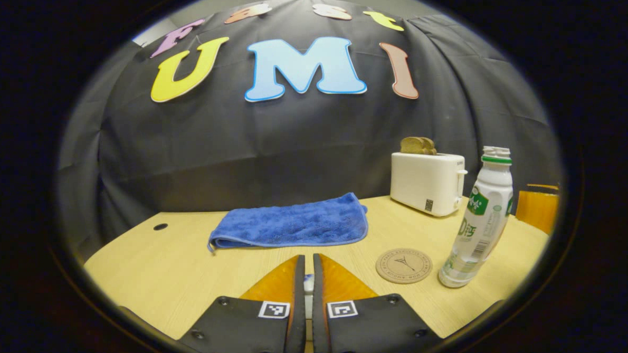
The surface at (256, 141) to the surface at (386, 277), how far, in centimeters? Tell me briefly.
The 3D distance between the surface at (256, 141) and the surface at (386, 277) comes to 49.7cm.
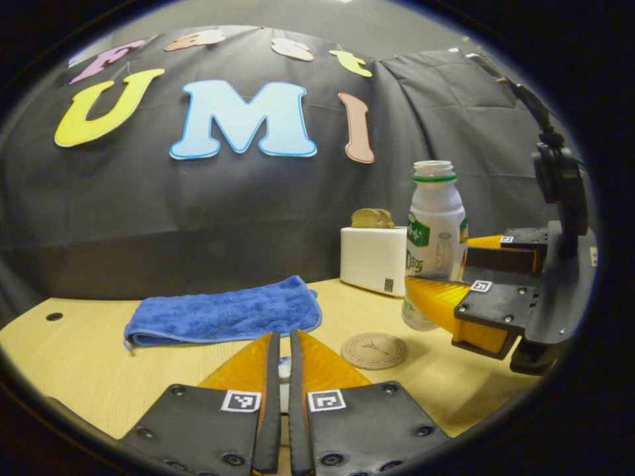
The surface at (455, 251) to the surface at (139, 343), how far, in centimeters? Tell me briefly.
The 3D distance between the surface at (455, 251) and the surface at (139, 343) comes to 44.0cm.
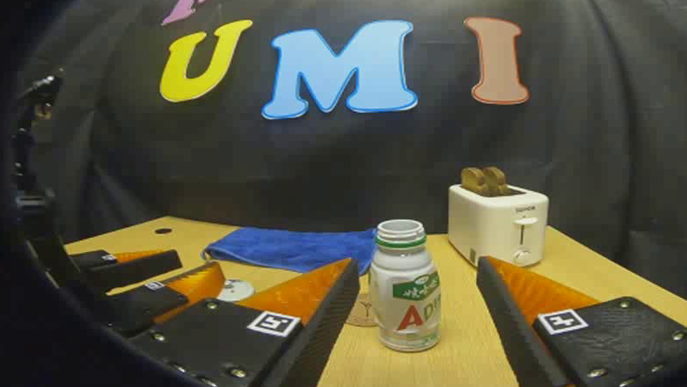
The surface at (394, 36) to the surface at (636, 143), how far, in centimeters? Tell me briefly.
The 3D distance between the surface at (394, 36) and the surface at (636, 143) comes to 76.6cm.
